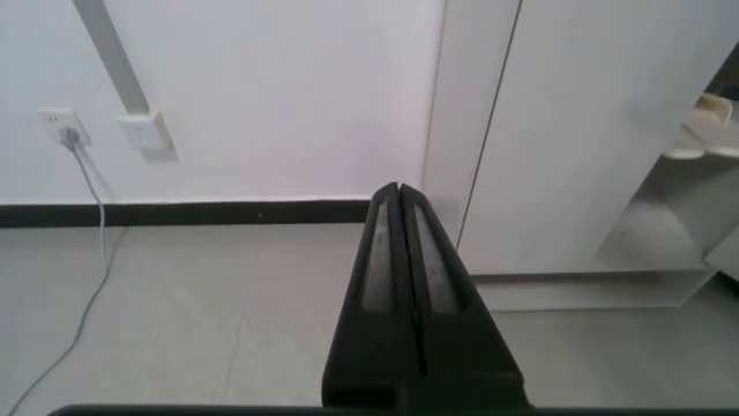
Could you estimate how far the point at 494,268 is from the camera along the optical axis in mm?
676

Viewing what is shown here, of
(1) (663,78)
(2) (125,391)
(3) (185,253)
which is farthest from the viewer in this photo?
(3) (185,253)

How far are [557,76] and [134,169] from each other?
85.2 cm

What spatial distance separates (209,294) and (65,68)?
51.5cm

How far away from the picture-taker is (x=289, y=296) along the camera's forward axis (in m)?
0.82

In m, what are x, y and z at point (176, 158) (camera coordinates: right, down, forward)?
(-0.417, -0.124, 0.832)

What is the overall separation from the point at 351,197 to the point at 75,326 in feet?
2.12

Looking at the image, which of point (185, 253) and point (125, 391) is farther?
point (185, 253)

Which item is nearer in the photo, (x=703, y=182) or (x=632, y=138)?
(x=632, y=138)

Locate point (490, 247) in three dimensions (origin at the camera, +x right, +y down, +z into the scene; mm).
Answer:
(214, 57, 637)

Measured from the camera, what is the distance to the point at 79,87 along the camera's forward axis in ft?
2.38

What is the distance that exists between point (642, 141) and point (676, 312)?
0.54 m

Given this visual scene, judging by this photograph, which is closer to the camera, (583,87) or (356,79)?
(583,87)

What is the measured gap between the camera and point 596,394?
69.9 cm

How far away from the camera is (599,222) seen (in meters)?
0.61

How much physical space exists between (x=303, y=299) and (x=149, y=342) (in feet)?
1.03

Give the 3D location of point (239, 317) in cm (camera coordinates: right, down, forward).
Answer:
(-26.2, 21.6, 79.0)

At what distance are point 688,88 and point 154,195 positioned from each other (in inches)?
39.78

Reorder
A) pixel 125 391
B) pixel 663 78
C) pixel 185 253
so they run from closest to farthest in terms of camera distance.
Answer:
pixel 663 78, pixel 125 391, pixel 185 253

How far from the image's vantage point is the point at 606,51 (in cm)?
42.1

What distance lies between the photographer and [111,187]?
0.88m

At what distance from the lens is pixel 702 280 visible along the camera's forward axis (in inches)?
28.90

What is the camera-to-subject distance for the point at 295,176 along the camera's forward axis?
0.88 metres
